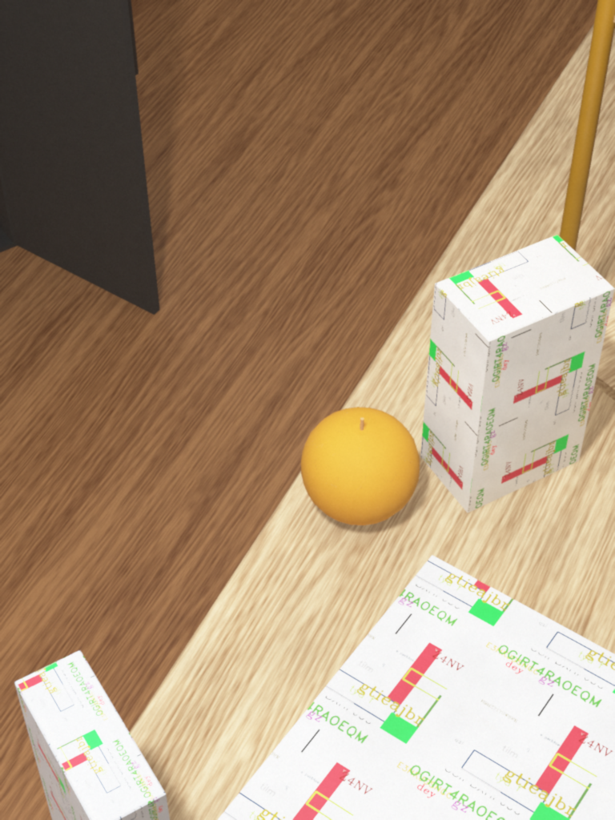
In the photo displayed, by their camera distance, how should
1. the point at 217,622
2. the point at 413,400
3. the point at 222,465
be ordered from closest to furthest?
the point at 217,622, the point at 413,400, the point at 222,465

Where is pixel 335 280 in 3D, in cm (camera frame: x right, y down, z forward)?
(4.5, -20.7, 232.2)

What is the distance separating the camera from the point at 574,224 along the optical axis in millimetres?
1033

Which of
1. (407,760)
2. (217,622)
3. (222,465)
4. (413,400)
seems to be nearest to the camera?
(407,760)

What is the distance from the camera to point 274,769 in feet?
2.909

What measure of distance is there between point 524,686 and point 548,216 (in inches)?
18.61

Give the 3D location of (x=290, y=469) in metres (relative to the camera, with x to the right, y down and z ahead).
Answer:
(-0.024, 0.084, 2.051)

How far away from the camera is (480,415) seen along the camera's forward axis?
948 millimetres

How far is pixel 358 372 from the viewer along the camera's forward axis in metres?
2.182

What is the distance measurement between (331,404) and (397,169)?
1.877 ft

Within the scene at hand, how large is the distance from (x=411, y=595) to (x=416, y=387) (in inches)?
7.62

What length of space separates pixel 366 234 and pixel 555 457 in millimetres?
1405

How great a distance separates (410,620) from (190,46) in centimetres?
201.8

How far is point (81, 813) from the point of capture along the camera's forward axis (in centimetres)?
69.1

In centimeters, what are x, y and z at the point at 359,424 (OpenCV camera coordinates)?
(3.5, 0.9, 97.9)

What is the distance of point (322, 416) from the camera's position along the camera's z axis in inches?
83.52

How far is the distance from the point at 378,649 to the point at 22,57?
1.364 meters

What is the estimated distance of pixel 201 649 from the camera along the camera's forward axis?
946mm

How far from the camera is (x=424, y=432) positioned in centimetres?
103.7

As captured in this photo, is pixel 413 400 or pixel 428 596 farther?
pixel 413 400

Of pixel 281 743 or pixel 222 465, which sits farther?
pixel 222 465

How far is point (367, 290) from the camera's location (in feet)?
7.567

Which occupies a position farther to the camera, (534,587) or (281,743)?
(534,587)
